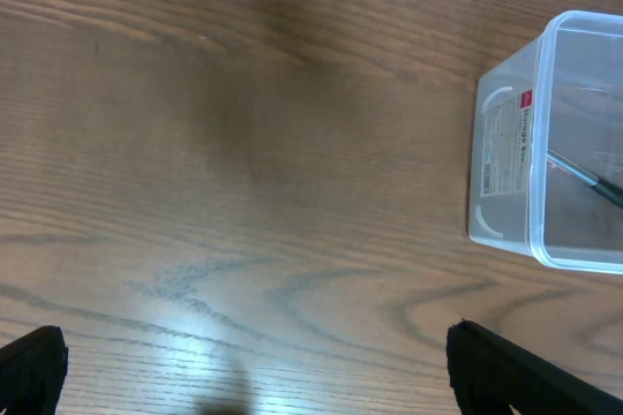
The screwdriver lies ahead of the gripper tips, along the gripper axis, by 27.4 cm.
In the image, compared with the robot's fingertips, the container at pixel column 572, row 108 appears higher.
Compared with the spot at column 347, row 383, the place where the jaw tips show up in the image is higher.
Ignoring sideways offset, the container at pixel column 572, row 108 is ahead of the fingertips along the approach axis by 31.2 cm.
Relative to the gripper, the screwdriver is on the right.
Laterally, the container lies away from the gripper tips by 30.8 cm right.
